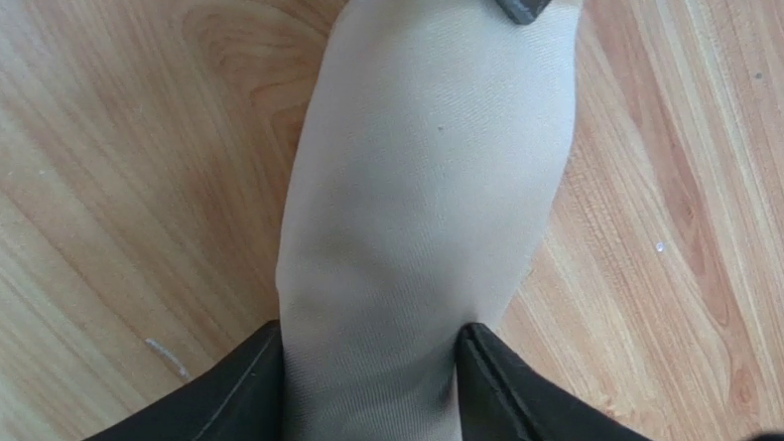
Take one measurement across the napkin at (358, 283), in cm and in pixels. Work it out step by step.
Real span ≈ 4.9 cm
Opposite edges: (278, 259), (491, 324)
Apparent span = √((491 - 278)² + (324 - 259)²) = 223 px
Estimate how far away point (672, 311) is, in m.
0.217
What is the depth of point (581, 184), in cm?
18.5
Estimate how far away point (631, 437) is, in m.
0.081
